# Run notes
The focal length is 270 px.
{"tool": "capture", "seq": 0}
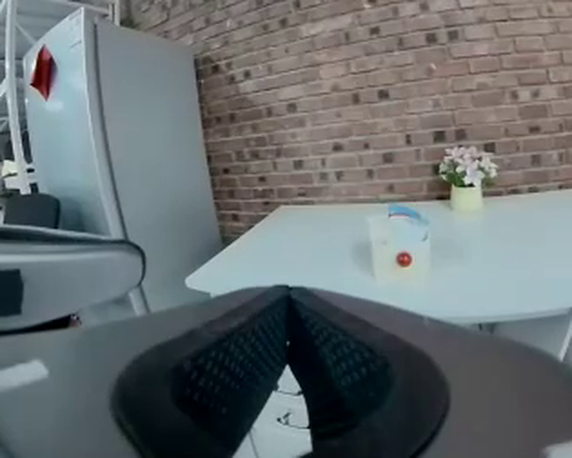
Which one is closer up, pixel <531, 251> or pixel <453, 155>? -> Pixel <531, 251>.
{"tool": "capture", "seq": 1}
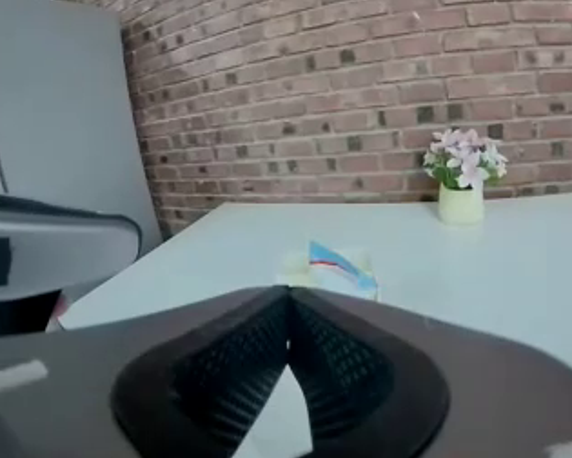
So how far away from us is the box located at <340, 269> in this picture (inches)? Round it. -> 12 inches.
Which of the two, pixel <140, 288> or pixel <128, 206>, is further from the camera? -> Pixel <128, 206>.
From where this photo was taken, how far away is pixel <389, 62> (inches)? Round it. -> 22 inches.
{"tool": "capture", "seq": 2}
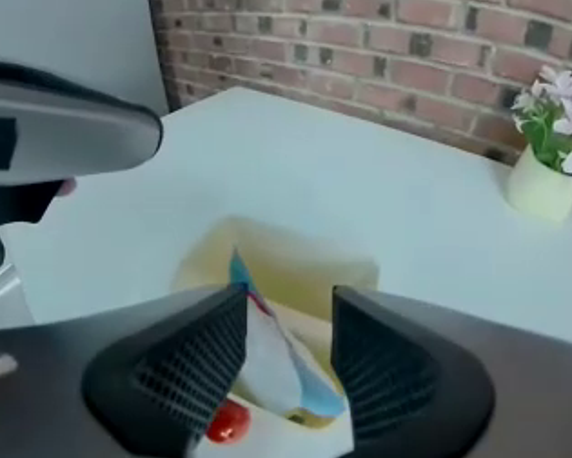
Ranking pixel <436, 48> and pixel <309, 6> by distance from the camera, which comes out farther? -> Pixel <309, 6>.
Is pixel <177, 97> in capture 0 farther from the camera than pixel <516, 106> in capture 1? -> Yes.
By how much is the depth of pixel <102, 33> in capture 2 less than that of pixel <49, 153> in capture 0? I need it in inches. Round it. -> 9 inches.
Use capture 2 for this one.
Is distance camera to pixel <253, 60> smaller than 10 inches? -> No.
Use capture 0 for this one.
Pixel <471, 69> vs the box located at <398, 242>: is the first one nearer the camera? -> No.
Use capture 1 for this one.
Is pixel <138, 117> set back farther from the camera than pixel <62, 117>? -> Yes.
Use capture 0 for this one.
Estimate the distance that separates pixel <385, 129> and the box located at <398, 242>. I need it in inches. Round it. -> 21 inches.
